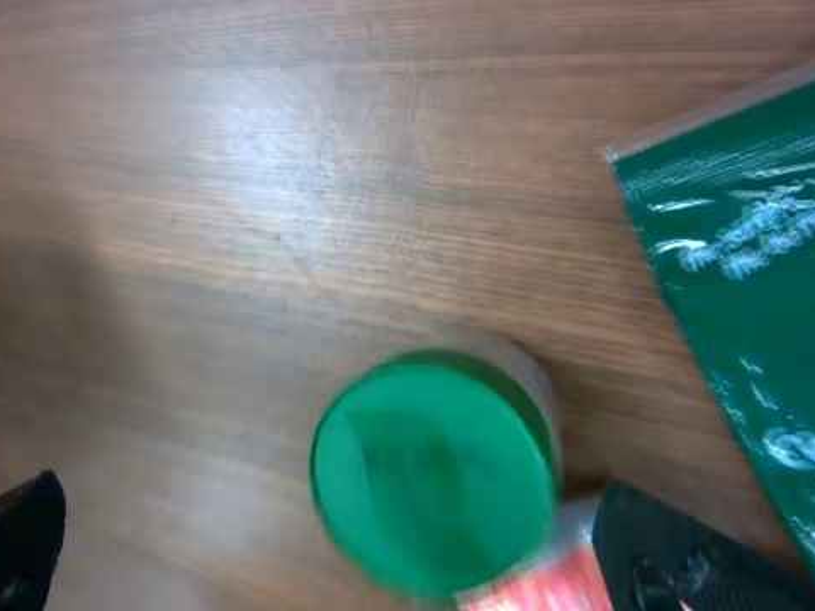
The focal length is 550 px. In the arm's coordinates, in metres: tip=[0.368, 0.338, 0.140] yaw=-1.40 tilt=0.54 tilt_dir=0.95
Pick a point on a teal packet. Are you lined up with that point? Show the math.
Teal packet: at (747, 179)
Spot straight below the gripper: (420, 418)
Gap right in the picture ≈ 0.090 m
Gap up in the picture ≈ 0.072 m
Picture right, in the arm's axes = (cos(yaw), sin(yaw)) = (cos(-1.40), sin(-1.40)) = (0.170, -0.985)
Picture up, in the arm's axes = (-sin(yaw), cos(yaw)) = (0.985, 0.170)
Move = gap right × picture right + gap up × picture up = 0.090 × (0.170, -0.985) + 0.072 × (0.985, 0.170) = (0.086, -0.076) m
Target = tip + move = (0.368, 0.338) + (0.086, -0.076) = (0.454, 0.262) m
Length of the move = √(0.086² + (-0.076)²) = 0.115 m
Lined up (within 0.02 m)? 0.115 ≥ 0.02, so no
